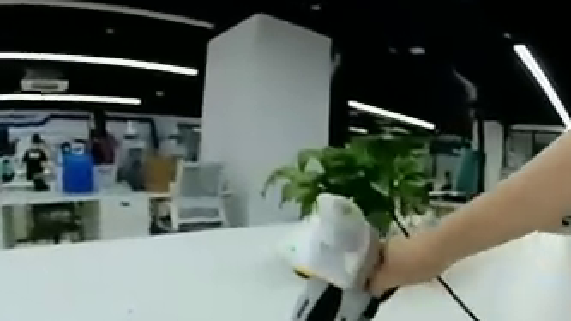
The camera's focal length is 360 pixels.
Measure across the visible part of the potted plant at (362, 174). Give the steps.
Actual size ≈ 33.7 cm
Opposite edges: (294, 159), (431, 191)
Size in the image = √((431 − 294)² + (191 − 159)²) = 141 px
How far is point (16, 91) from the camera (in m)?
3.653
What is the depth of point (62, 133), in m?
4.113
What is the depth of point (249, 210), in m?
2.968
